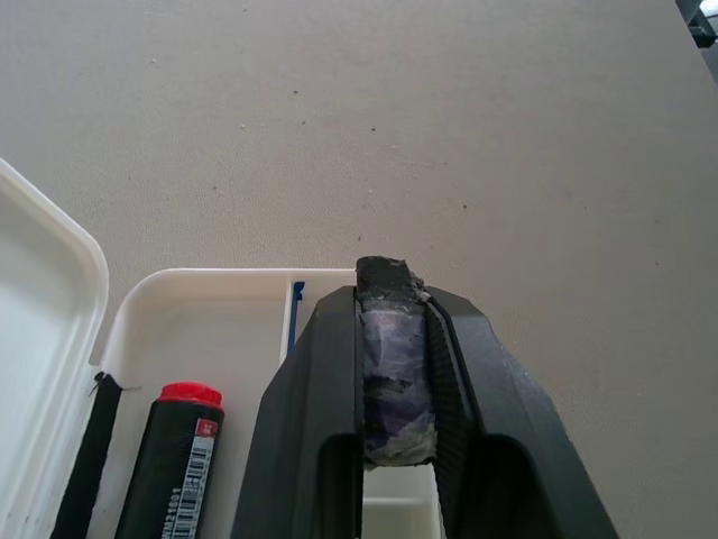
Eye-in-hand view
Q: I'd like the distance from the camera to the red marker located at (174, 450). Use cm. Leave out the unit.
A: 13.5
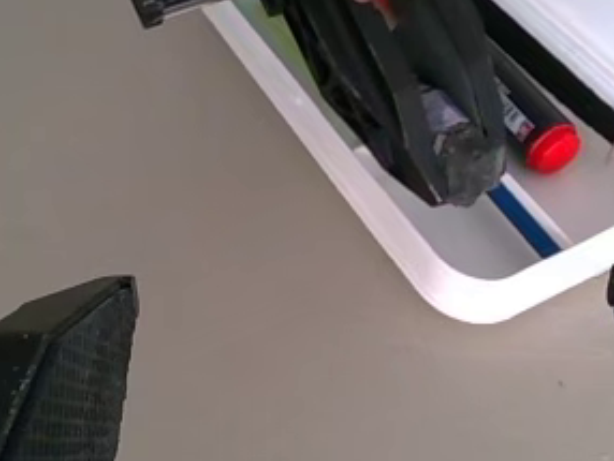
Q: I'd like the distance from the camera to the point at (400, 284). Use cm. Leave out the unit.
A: 26.8
